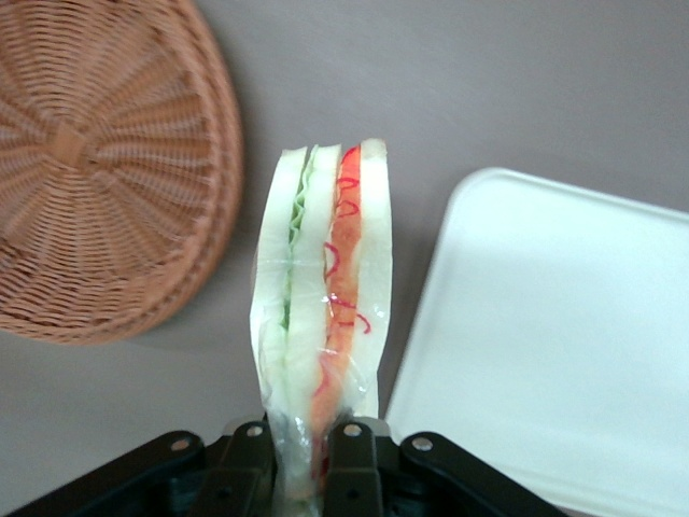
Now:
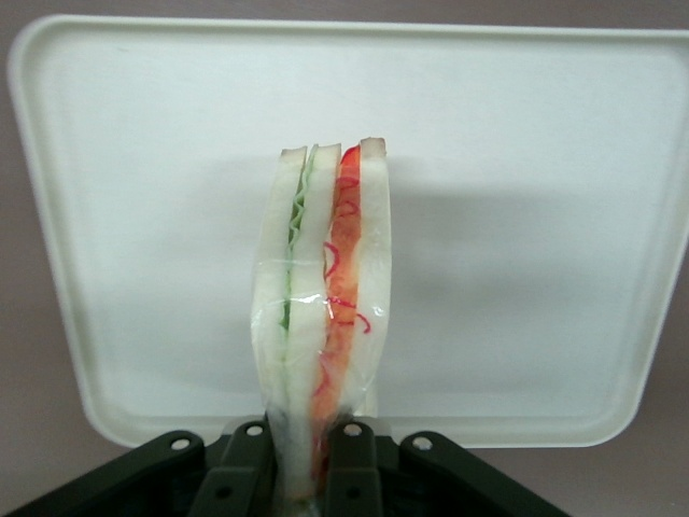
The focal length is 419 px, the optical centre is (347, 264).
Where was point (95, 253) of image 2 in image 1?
[438, 317]
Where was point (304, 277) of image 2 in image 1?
moved
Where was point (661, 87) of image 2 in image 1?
out of view
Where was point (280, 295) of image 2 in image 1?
moved
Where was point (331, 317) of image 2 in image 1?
moved
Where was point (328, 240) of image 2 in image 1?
moved
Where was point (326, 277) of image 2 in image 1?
moved
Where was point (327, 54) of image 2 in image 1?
[667, 228]
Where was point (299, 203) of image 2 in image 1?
moved
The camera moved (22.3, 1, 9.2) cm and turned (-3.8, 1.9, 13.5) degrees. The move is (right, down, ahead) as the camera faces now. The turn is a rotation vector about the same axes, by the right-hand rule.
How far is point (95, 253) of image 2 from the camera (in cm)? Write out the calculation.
Match in image 1: (438, 317)
Lens distortion: small
Corrected for the turn = (438, 317) rotated by (3.8, -1.9, -13.5) degrees = (430, 268)
Parallax in x = 430 - 95 = 335 px
Pixels from centre = 430 - 347 = 83 px
Depth = (focal length * move right - pixels from centre * move ahead) / parallax = (419 * 22.3 - 83 * 9.2) / 335 = (9343.7 - 763.6) / 335 = 8580.1 / 335 = 25.6 cm
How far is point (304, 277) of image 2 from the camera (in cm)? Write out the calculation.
Match in image 1: it moved, so can't triangulate
Estimated depth ~ 14.5 cm
